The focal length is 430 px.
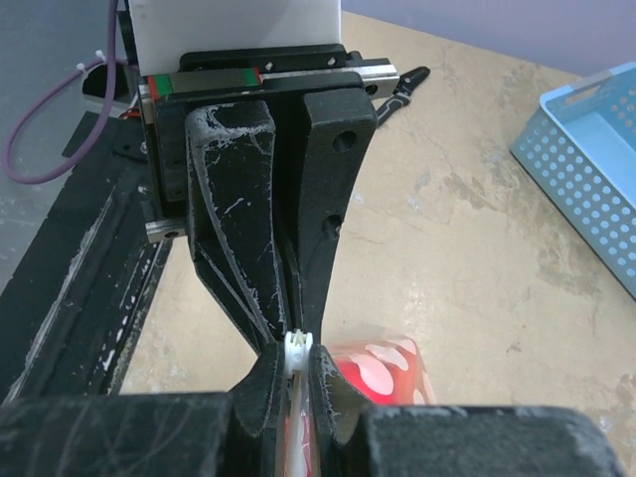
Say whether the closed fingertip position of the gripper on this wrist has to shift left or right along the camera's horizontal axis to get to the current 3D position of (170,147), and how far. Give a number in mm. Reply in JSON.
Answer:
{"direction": "left", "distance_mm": 37}

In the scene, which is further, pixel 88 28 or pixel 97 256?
pixel 88 28

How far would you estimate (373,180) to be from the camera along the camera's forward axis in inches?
20.49

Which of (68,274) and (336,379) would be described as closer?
(336,379)

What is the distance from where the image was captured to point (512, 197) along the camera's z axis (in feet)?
1.80

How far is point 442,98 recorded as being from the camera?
61.0 centimetres

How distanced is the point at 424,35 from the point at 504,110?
17.2 centimetres

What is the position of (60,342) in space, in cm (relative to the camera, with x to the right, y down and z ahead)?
(-22.5, 9.1, 36.6)

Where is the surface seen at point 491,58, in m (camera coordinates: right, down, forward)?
(0.268, -0.279, 0.674)

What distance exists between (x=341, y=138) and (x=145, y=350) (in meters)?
0.33

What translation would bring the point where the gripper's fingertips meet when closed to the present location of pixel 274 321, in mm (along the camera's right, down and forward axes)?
(-9, -9, 5)

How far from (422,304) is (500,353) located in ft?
0.30

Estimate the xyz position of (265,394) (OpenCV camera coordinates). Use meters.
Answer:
(-0.011, 0.033, 0.092)

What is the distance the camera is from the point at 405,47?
64.8cm

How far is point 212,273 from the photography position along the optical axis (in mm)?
180

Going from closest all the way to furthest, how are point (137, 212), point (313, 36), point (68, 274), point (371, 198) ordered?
point (313, 36)
point (68, 274)
point (137, 212)
point (371, 198)

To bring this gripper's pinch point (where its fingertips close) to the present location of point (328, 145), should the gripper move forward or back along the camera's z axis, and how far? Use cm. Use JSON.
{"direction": "back", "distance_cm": 2.2}

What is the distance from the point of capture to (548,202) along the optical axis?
21.90 inches

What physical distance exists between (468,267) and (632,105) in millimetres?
370

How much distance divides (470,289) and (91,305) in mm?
384

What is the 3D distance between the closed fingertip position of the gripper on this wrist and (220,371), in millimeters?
268

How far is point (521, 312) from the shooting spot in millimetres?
475

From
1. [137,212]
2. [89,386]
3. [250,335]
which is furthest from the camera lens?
[137,212]

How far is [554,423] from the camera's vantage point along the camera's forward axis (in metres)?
0.03

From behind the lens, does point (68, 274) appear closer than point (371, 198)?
Yes

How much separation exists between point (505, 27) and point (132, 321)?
66.2 centimetres

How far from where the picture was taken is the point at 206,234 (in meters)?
0.17
